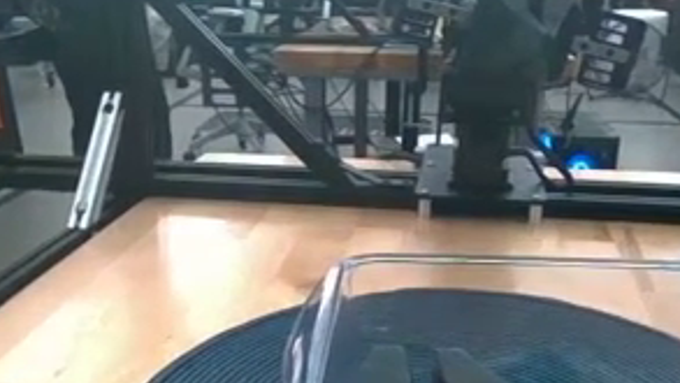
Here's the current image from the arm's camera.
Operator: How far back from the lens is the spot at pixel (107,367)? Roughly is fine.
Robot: 0.46 m
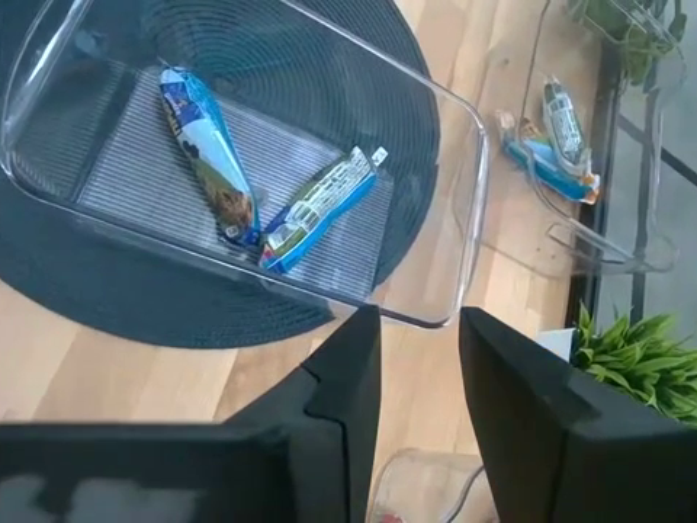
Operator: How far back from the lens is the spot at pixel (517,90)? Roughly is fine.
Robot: 0.49 m
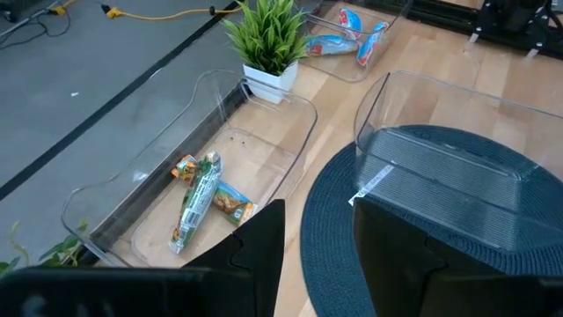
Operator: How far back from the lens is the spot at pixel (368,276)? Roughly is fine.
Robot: 0.09 m
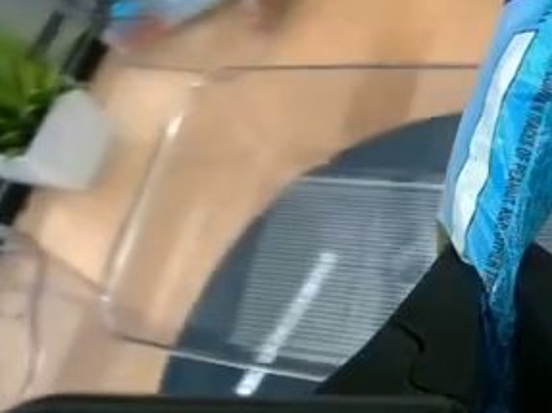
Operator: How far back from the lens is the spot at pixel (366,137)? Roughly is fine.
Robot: 0.43 m
